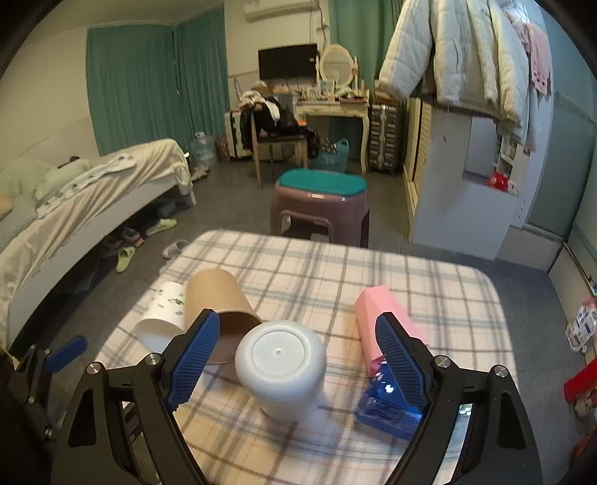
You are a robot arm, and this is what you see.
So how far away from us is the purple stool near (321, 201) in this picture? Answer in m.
Approx. 0.70 meters.
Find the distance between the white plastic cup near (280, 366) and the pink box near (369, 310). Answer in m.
Approx. 0.13 meters.
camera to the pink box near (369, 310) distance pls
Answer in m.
Approx. 0.24 meters.
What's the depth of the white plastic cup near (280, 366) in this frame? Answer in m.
Approx. 0.14 meters.
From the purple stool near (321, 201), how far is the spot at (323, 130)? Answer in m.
Approx. 1.94 meters.
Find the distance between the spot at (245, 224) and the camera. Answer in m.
Approx. 1.47 meters.
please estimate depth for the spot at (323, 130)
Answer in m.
Approx. 2.24 meters.
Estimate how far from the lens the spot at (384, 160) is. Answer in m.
Approx. 2.04 meters.
